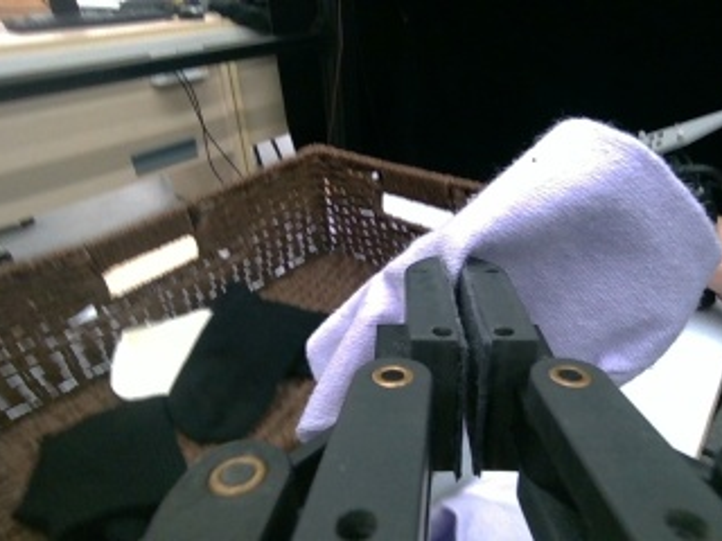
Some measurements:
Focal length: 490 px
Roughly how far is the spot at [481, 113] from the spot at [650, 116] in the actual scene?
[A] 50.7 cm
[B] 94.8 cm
A

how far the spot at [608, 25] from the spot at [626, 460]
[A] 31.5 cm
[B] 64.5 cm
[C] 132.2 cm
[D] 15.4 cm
C

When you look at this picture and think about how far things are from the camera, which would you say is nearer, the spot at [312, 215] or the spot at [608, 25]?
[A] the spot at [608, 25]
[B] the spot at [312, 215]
B

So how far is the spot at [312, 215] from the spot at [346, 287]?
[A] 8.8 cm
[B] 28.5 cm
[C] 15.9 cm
A

